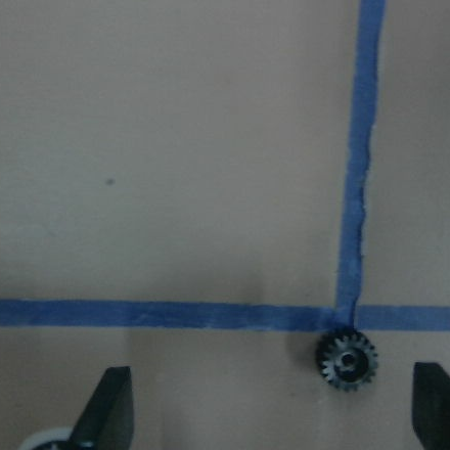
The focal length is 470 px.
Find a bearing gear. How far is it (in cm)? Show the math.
Pixel: (347, 357)
Edges: (323, 336), (369, 382)
Apparent size = √((369 - 323)² + (382 - 336)²) = 65 px
Actual size ≈ 2.3 cm
Distance = focal length · actual size / apparent size = 470 · 2.3 / 65 = 16.6 cm
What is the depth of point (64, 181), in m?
0.172
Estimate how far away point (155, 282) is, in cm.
17.7
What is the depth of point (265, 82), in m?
0.176
